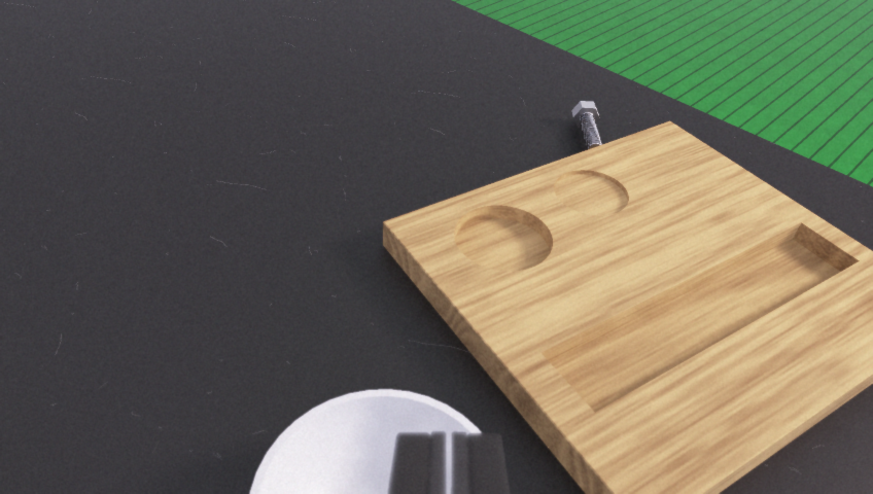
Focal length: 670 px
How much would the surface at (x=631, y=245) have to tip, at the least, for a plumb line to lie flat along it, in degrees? 90
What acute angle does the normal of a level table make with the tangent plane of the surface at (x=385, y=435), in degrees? 34
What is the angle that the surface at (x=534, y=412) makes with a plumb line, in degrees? 0
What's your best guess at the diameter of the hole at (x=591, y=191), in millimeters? 42
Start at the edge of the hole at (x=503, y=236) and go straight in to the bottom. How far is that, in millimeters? 9
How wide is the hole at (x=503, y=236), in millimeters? 51
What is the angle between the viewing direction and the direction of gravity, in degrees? 48
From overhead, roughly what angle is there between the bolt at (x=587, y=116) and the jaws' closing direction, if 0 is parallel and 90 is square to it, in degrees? 90
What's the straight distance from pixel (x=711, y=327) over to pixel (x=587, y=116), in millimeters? 179
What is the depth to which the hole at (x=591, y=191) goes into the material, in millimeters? 3
